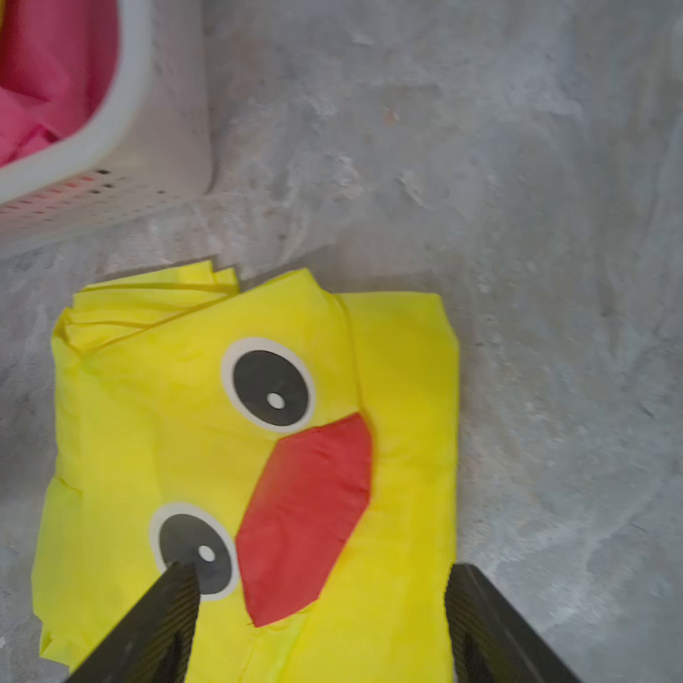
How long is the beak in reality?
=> It's 12.3 cm long.
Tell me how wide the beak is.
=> Maybe 5.9 cm.
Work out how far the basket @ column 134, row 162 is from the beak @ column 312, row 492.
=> Around 17.5 cm.
